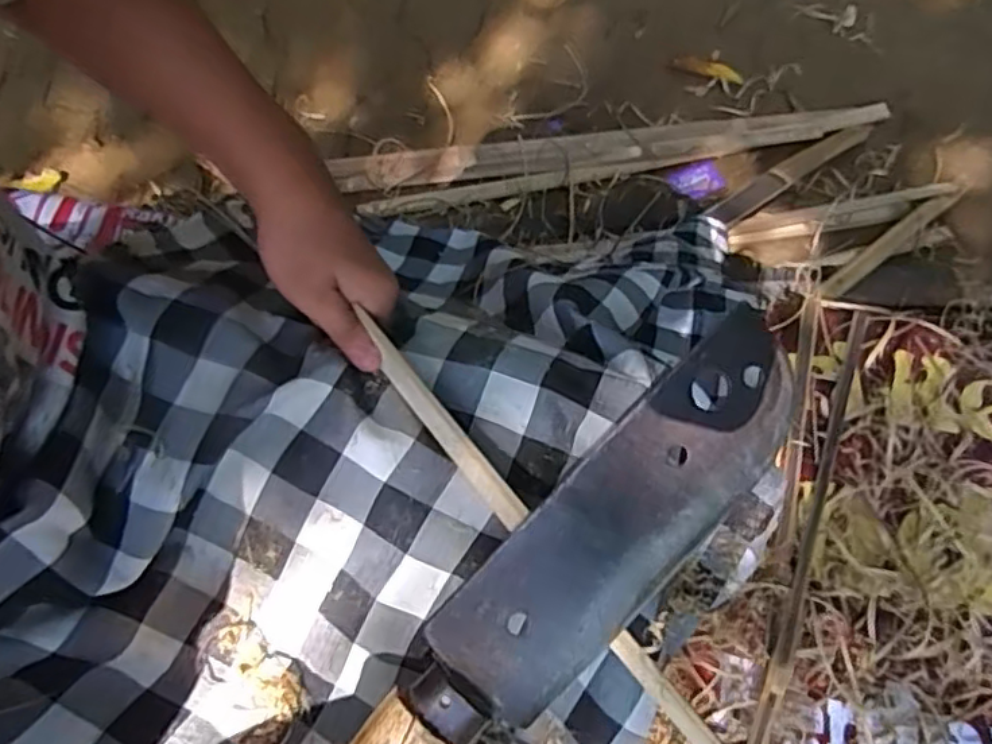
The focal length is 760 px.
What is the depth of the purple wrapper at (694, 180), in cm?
122.2
